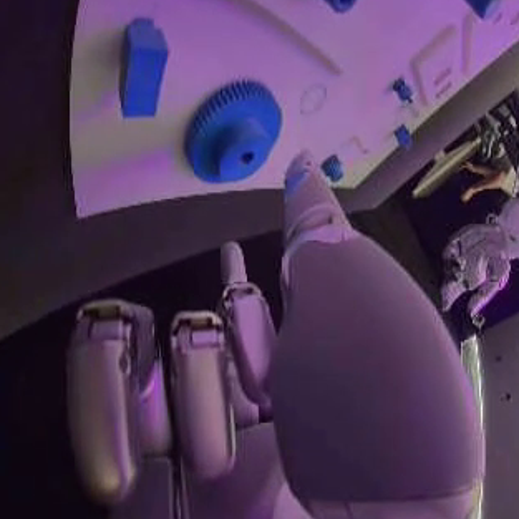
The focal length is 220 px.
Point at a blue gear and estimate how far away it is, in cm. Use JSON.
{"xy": [237, 128], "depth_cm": 10.5}
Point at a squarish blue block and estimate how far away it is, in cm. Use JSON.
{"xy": [138, 75], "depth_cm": 4.5}
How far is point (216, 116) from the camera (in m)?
0.096
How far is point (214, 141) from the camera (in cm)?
10.5
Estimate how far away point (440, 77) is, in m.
0.166
